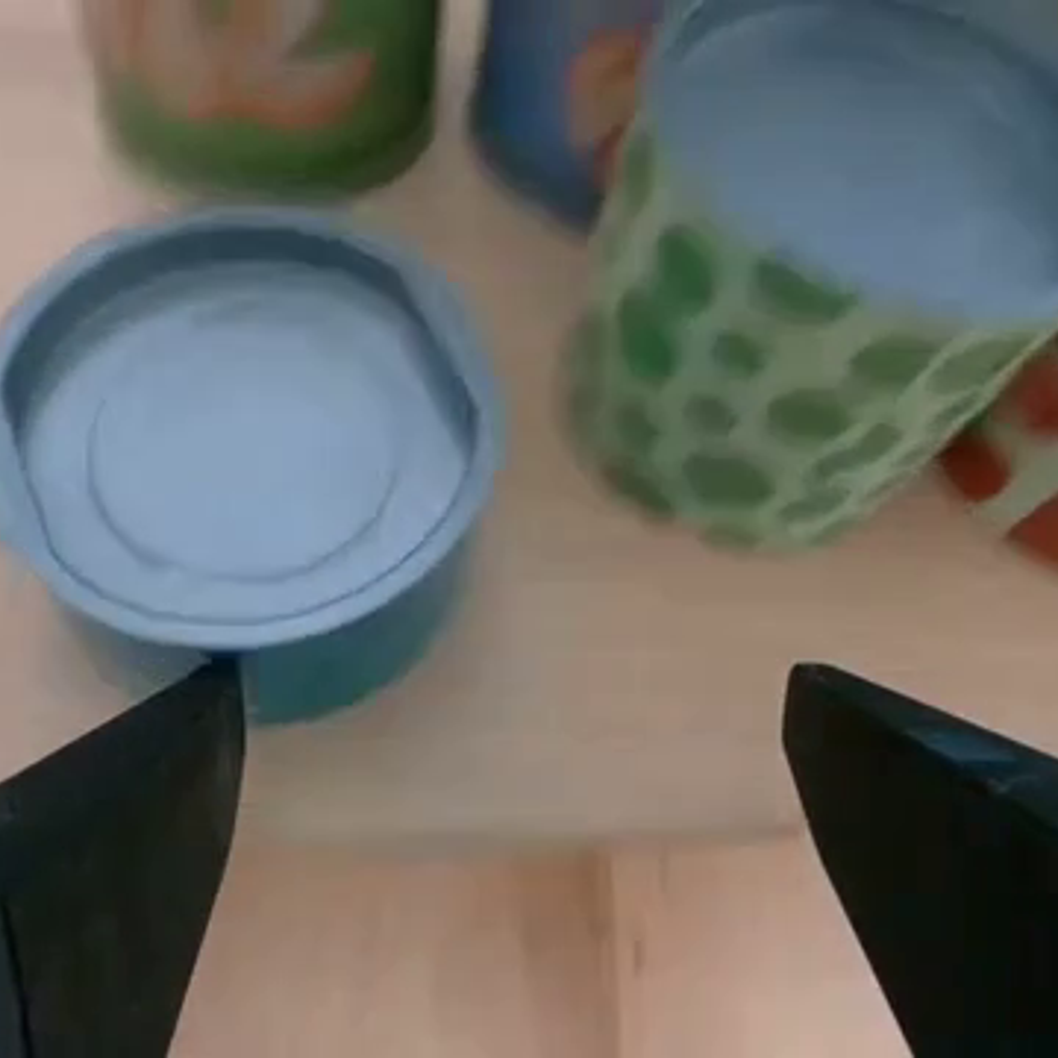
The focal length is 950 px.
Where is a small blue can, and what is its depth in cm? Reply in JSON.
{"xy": [230, 456], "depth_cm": 11.3}
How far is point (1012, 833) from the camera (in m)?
0.071
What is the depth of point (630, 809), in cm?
13.4
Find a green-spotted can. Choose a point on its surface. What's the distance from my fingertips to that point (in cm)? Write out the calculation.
Where the fingertips would meet: at (532, 699), depth ~ 10.9 cm
Green-spotted can: at (833, 295), depth ~ 10.6 cm
Forward = object depth - fingertip depth = 10.6 - 10.9 = -0.3 cm
Right of the fingertips ~ 3.3 cm
Down from the fingertips ~ -4.6 cm
Straight-line distance = sqrt(forward**2 + right**2 + down**2) = sqrt((-0.3)**2 + 3.3**2 + (-4.6)**2) = 5.7 cm
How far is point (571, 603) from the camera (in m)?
0.148
